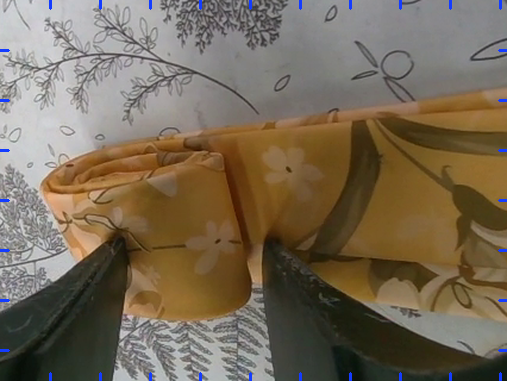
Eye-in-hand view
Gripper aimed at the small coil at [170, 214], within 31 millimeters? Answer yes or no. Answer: yes
